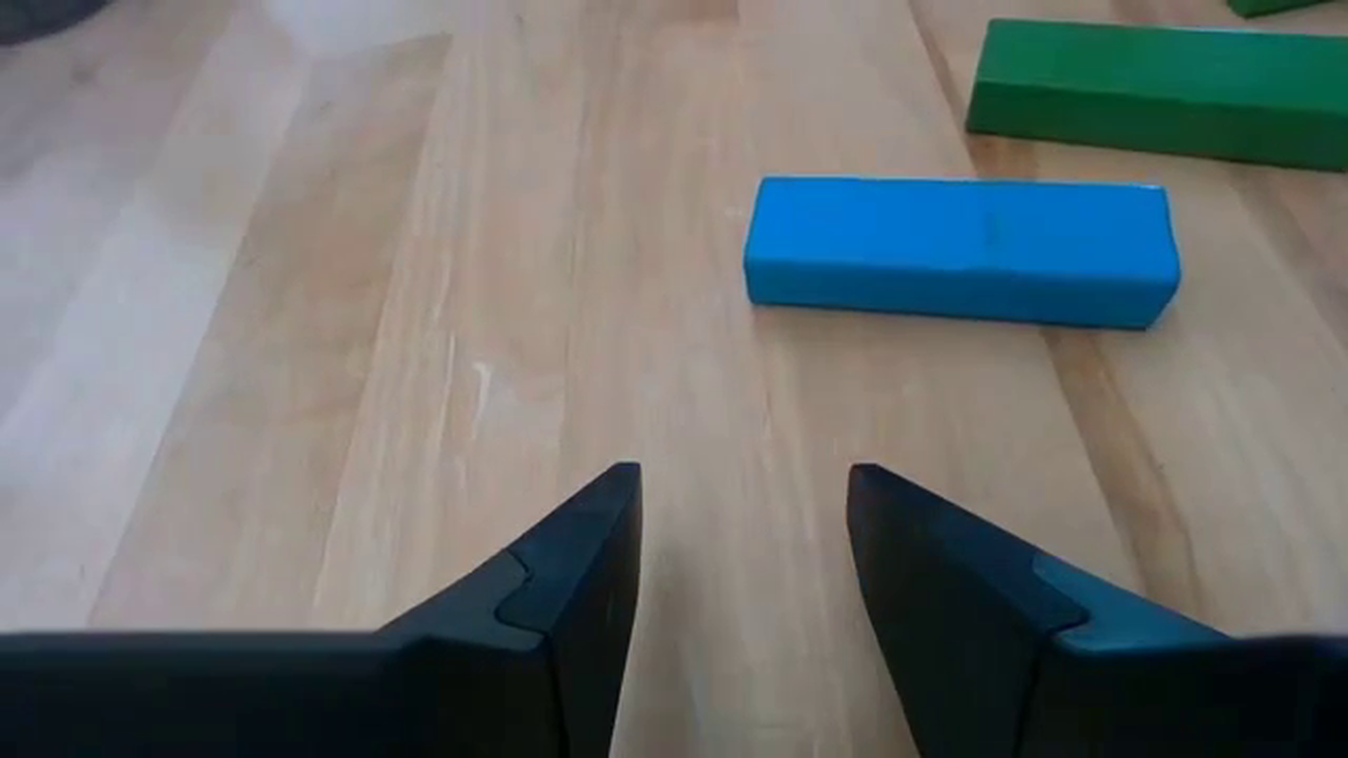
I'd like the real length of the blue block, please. It comes to about 3.0 inches.
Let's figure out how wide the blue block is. Probably around 1.1 inches.
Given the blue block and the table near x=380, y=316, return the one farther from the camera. Looks like the table.
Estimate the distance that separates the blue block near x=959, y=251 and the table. My estimate is 5.0 inches.
